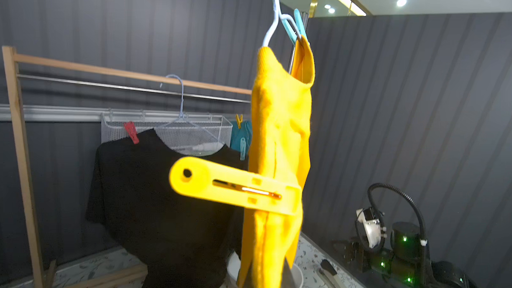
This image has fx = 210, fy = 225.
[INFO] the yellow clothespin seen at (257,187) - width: 1.2 cm.
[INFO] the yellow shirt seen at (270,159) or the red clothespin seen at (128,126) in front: The yellow shirt.
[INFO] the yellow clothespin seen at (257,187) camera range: 8.2 cm.
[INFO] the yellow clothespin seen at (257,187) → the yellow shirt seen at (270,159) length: 1.7 cm.
